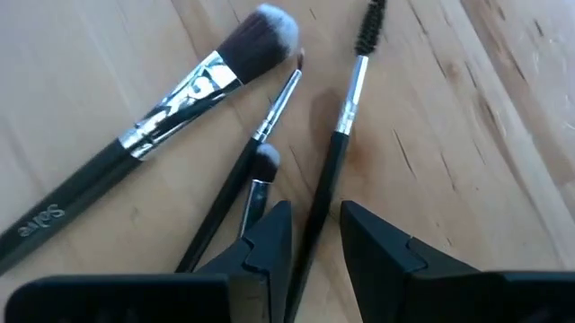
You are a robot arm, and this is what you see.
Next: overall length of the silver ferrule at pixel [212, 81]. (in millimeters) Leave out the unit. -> 46
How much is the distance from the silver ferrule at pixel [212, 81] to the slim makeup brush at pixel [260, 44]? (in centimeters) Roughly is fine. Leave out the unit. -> 2
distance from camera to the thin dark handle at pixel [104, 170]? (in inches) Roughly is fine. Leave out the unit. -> 4
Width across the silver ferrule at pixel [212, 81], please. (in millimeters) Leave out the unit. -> 12
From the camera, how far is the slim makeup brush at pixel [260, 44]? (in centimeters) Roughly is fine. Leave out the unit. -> 10
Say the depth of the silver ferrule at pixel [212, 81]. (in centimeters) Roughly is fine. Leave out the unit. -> 10
